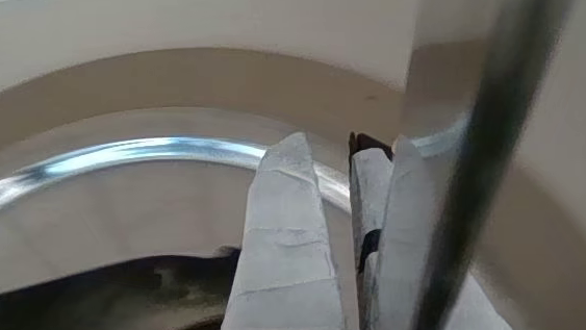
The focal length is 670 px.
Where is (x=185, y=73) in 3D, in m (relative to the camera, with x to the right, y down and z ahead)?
(-0.041, -0.035, 0.256)

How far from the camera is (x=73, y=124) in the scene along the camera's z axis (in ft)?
0.81

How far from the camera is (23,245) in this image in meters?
0.23

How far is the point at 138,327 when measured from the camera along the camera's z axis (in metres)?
0.22

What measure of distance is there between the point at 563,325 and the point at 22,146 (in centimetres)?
19.5

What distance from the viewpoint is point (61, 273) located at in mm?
226

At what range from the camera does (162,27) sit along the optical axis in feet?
0.89

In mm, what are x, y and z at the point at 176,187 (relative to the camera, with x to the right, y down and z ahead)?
(-41, 8, 237)

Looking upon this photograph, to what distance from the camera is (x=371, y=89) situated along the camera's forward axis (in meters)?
0.25

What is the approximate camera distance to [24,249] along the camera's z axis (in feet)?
0.75

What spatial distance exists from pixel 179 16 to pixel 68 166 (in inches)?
3.04

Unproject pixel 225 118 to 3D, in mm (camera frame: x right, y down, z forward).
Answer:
(-25, -17, 244)

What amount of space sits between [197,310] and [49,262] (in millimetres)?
56

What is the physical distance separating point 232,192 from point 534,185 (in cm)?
10.5

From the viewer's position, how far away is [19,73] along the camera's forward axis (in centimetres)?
26.7

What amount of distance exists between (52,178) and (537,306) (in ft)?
0.56

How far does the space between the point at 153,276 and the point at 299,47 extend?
104mm

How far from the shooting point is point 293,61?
0.26 m
